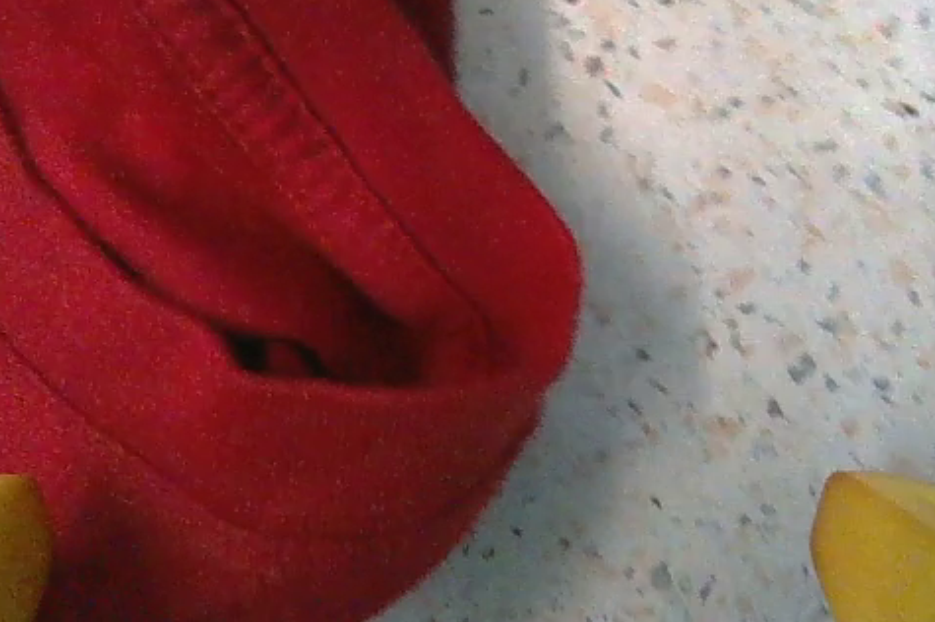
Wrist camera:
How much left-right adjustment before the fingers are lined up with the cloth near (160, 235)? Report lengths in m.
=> 0.036 m left
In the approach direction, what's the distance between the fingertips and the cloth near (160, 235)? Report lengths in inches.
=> 1.0 in
